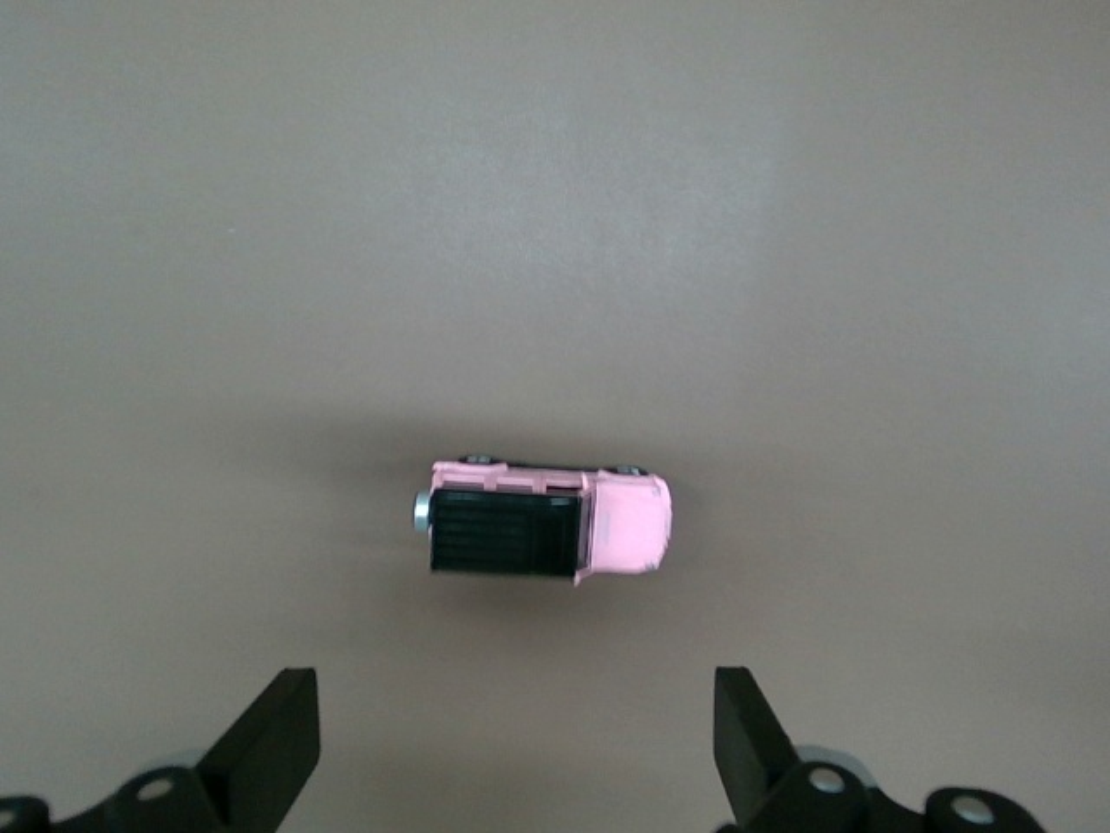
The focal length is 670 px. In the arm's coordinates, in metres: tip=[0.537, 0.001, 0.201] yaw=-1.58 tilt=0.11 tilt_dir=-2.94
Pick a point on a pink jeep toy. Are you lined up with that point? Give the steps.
Pink jeep toy: at (495, 516)
Where the gripper would land: (531, 481)
Error right in the picture ≈ -0.017 m
Error up in the picture ≈ -0.012 m
Picture right, in the arm's axes = (cos(yaw), sin(yaw)) = (cos(-1.58), sin(-1.58)) = (-0.009, -1.000)
Picture up, in the arm's axes = (-sin(yaw), cos(yaw)) = (1.000, -0.009)
Move = error right * picture right + error up * picture up = -0.017 * (-0.009, -1.000) + (-0.012) * (1.000, -0.009) = (-0.012, 0.017) m
New position = tip + move = (0.537, 0.001) + (-0.012, 0.017) = (0.525, 0.018) m
Length of the move = sqrt((-0.012)^2 + 0.017^2) = 0.021 m
Lined up (within 0.02 m)? 0.021 >= 0.02, so no
